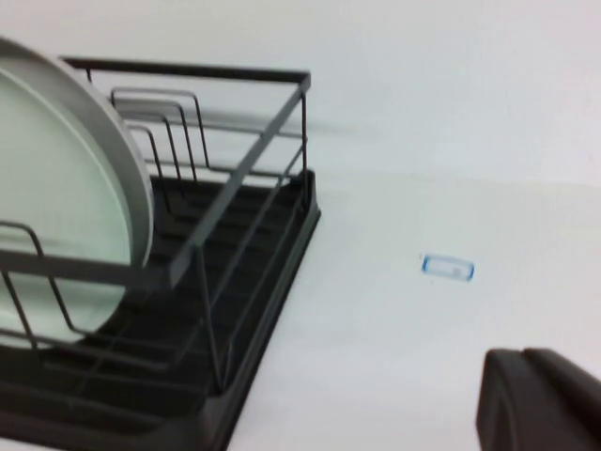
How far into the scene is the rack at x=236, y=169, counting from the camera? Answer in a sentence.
It's 30.5 centimeters away.

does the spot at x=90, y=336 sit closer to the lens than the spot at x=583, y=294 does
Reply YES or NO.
YES

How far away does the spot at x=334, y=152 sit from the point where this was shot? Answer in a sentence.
I'd estimate 57.9 centimeters.

